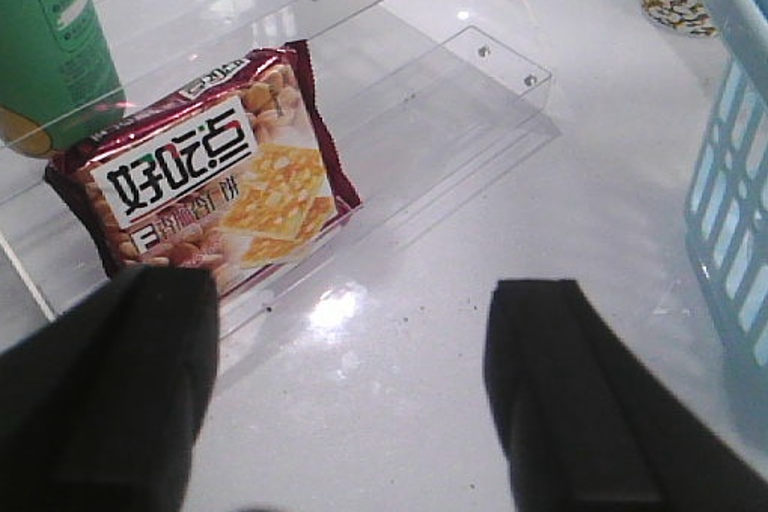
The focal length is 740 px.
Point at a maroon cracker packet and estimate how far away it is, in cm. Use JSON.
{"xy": [220, 178], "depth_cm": 37.8}
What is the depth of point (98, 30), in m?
0.357
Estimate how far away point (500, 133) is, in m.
0.519
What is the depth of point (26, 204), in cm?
48.9
